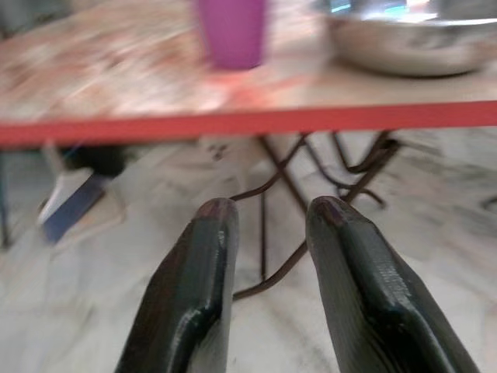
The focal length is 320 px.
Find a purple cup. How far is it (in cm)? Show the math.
Location: (231, 32)
Edges: (203, 34), (264, 34)
Size in the image = 264 - 203 = 61 px
Actual size ≈ 5.1 cm
Depth = focal length * actual size / size in the image = 320 * 5.1 / 61 = 26.8 cm
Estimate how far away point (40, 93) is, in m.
0.273
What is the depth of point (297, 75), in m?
0.262
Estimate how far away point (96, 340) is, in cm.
86.5
